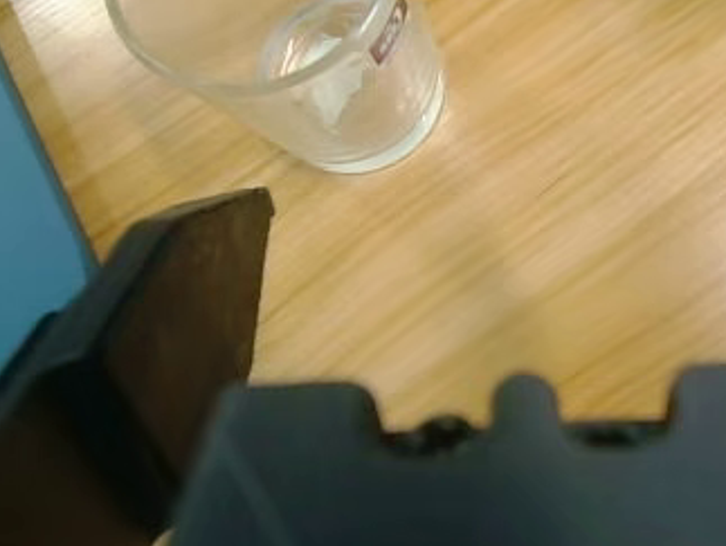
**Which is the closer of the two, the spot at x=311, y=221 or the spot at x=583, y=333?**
Between the spot at x=311, y=221 and the spot at x=583, y=333, the lens is nearest to the spot at x=583, y=333.

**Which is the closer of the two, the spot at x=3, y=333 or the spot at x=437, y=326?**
Between the spot at x=3, y=333 and the spot at x=437, y=326, the lens is nearest to the spot at x=437, y=326.

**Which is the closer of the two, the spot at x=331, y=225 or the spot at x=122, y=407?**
Between the spot at x=331, y=225 and the spot at x=122, y=407, the lens is nearest to the spot at x=122, y=407.

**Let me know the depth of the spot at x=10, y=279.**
In camera coordinates, the spot at x=10, y=279 has a depth of 272 mm.

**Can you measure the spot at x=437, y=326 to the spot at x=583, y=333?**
In the real scene, the spot at x=437, y=326 and the spot at x=583, y=333 are separated by 49 mm, point to point.

